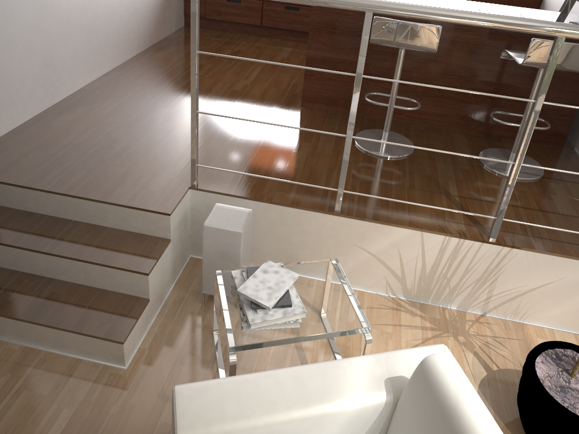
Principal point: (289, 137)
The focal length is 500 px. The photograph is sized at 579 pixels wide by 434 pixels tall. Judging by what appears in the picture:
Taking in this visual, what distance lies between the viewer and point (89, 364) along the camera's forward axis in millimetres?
2100

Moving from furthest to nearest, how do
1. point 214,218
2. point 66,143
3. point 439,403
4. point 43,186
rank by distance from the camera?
point 66,143 > point 43,186 > point 214,218 > point 439,403

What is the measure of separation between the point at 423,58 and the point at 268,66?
1522mm

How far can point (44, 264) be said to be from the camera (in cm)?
229

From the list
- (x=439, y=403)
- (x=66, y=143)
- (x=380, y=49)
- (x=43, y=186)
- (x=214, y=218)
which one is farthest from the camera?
(x=380, y=49)

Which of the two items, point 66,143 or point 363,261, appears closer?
point 363,261

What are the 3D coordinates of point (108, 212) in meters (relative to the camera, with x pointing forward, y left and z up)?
(2.41, 0.88, -0.36)

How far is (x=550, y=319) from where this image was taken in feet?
8.20

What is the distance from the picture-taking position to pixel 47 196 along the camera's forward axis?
8.01ft

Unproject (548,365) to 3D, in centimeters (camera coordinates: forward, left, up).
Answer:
(190, -100, -88)

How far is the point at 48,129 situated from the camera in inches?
118

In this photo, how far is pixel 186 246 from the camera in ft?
8.79

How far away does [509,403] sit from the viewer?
6.93 feet

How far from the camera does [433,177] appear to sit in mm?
2878

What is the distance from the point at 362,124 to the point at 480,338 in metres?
1.56

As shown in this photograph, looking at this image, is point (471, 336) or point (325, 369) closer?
point (325, 369)

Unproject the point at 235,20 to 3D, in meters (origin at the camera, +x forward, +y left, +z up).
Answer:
(5.21, 0.57, 1.23)

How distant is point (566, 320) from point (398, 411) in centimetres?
152

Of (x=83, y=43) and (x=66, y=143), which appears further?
(x=83, y=43)

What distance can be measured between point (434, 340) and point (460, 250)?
0.45 m

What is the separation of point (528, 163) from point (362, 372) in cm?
212

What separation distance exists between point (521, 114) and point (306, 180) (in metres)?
1.49

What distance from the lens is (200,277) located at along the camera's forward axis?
2.62 metres
